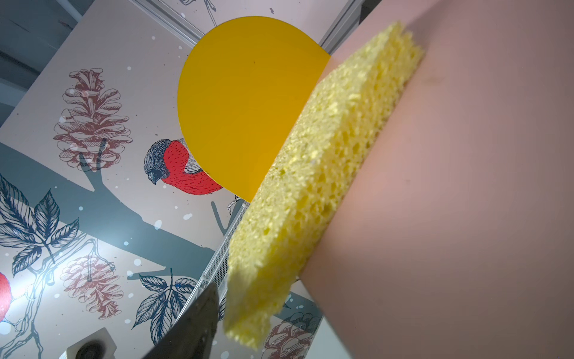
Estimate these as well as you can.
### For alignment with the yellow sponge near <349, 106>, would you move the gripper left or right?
right

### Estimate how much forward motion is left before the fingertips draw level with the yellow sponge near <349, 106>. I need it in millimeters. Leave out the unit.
15

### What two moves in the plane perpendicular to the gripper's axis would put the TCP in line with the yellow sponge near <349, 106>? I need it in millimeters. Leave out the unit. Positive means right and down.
25, -76

